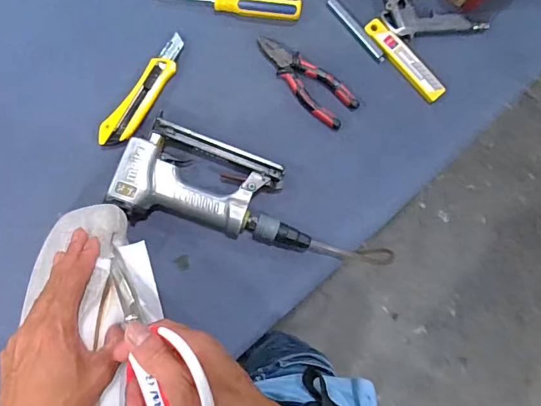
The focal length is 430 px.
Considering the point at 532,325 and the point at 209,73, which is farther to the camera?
the point at 532,325

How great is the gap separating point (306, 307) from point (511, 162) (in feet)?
2.497

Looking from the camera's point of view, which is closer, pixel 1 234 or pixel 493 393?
pixel 1 234

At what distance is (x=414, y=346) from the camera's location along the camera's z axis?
129.5 cm

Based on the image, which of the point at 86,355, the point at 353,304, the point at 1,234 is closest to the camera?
the point at 86,355

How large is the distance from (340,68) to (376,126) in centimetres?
9.2

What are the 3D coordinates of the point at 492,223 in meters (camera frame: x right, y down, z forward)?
(0.669, 0.061, 1.353)

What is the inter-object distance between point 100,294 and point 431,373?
118.9 cm

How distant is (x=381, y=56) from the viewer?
1.917 feet

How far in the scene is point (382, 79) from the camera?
584mm

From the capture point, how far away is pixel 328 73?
0.569 meters

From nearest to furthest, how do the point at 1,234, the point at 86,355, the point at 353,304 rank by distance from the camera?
the point at 86,355 → the point at 1,234 → the point at 353,304

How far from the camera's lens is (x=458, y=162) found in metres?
1.407

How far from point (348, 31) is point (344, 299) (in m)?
0.838

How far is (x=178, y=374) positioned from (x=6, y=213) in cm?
38.0

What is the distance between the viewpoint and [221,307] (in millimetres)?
542

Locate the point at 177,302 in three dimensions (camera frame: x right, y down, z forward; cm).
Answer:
(-11.7, 12.4, 53.0)

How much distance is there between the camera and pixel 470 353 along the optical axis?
1301 millimetres

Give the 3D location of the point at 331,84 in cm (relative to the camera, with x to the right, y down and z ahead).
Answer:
(7.9, -15.5, 57.0)

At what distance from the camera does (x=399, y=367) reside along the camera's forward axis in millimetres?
1284

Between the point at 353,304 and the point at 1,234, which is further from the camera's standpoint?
the point at 353,304

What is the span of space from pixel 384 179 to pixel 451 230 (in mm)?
827

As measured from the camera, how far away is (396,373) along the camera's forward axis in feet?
4.197
